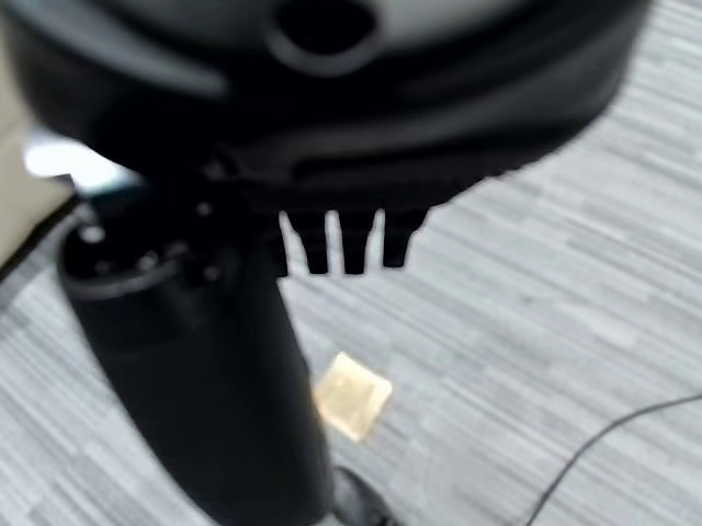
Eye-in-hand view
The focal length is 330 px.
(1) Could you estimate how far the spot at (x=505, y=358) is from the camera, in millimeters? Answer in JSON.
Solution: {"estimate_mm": 689}
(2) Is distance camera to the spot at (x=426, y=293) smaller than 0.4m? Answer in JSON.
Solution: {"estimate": false}
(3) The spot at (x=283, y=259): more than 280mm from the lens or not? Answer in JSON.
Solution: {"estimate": false}
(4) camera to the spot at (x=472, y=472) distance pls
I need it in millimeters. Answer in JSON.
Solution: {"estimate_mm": 615}
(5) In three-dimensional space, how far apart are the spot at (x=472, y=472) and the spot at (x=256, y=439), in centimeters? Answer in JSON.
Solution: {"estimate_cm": 65.9}
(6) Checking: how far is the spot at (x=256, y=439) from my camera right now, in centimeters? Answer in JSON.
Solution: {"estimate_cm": 9.6}
